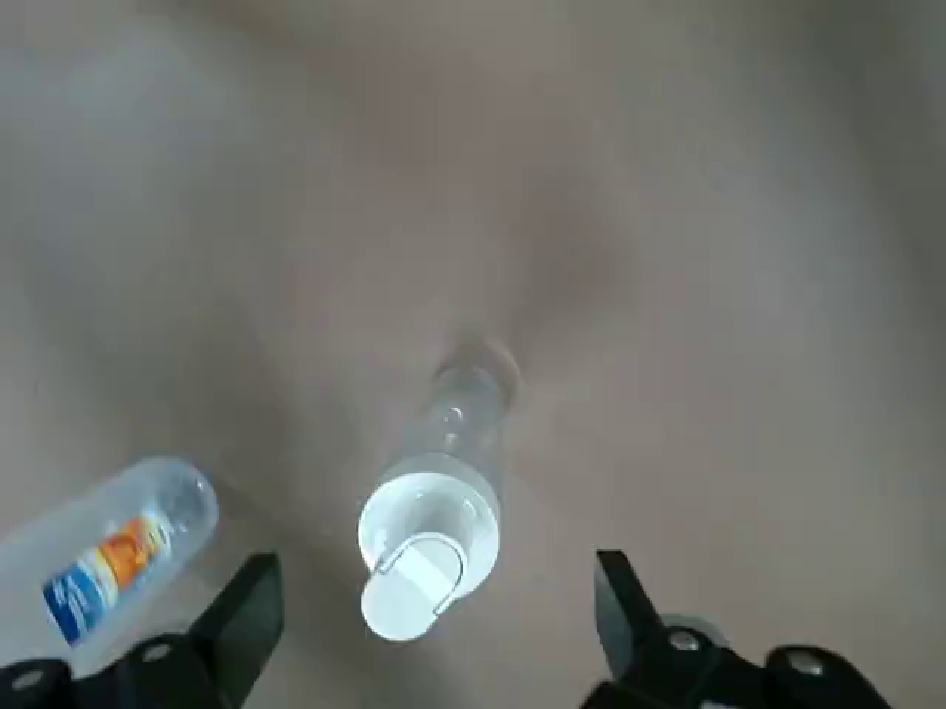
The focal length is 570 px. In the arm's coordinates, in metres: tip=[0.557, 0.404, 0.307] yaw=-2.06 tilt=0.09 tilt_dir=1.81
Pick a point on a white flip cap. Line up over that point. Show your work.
White flip cap: pixel (411, 587)
Where the gripper would land: (490, 359)
Offset right in the image ≈ -0.018 m
Offset up in the image ≈ -0.039 m
Image right, in the arm's axes = (cos(yaw), sin(yaw)) = (cos(-2.06), sin(-2.06)) = (-0.470, -0.883)
Image up, in the arm's axes = (-sin(yaw), cos(yaw)) = (0.883, -0.470)
Move = offset right · image right + offset up · image up = -0.018 · (-0.470, -0.883) + (-0.039) · (0.883, -0.470) = (-0.026, 0.034) m
Target = tip + move = (0.557, 0.404) + (-0.026, 0.034) = (0.531, 0.438) m
Length of the move = √((-0.026)² + 0.034²) = 0.043 m
Lined up before moving (within 0.02 m)? 0.043 ≥ 0.02, so no
